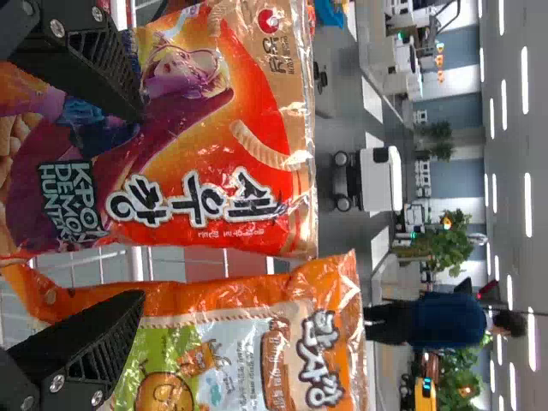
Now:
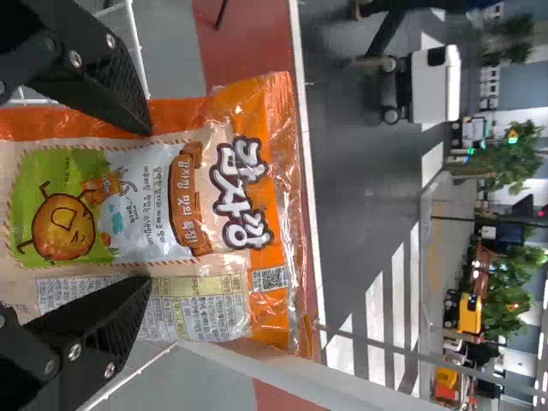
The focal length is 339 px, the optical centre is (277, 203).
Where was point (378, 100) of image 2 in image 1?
[331, 189]
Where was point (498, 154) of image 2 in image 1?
[436, 238]
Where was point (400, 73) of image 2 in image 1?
[350, 166]
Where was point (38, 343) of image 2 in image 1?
on the gripper
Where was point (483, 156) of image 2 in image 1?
[423, 240]
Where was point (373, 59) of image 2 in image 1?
[326, 153]
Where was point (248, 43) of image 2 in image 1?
hidden
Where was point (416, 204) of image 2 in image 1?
[368, 285]
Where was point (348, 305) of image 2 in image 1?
hidden
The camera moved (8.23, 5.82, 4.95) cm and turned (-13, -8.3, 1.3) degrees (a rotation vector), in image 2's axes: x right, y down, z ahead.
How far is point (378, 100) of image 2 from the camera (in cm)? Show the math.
Same point in image 1: (331, 189)
Lens distortion: small
Corrected for the turn = (331, 189) rotated by (13, 8.3, -1.3) degrees = (385, 106)
Shift in x = 385 − 378 = 7 px, too small to triangulate
Estimated depth ≈ 344.4 cm
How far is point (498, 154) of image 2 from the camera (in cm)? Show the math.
Same point in image 1: (436, 238)
Lens distortion: small
Corrected for the turn = (436, 238) rotated by (13, 8.3, -1.3) degrees = (502, 156)
Shift in x = 502 − 498 = 4 px, too small to triangulate
Estimated depth ≈ 606.2 cm
